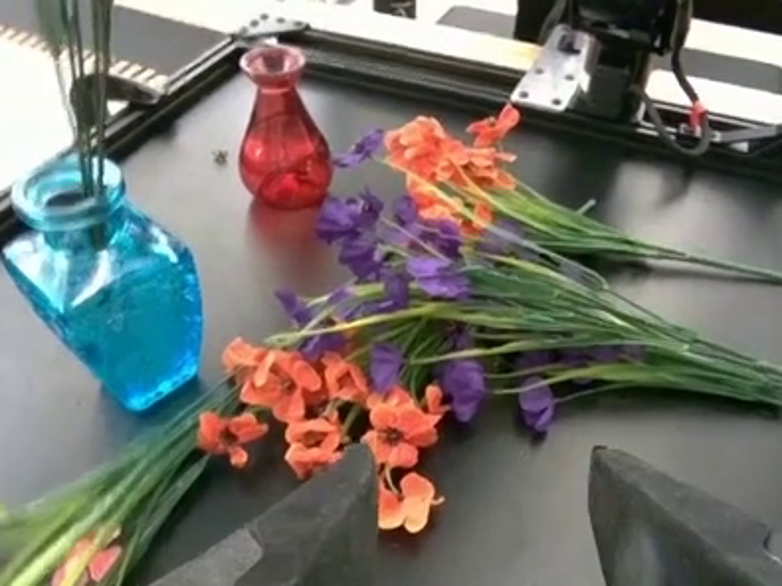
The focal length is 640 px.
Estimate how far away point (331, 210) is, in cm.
36.2
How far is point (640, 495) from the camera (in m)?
0.08
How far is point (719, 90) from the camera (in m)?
0.61
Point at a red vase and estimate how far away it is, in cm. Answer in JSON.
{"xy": [282, 131], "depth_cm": 45.1}
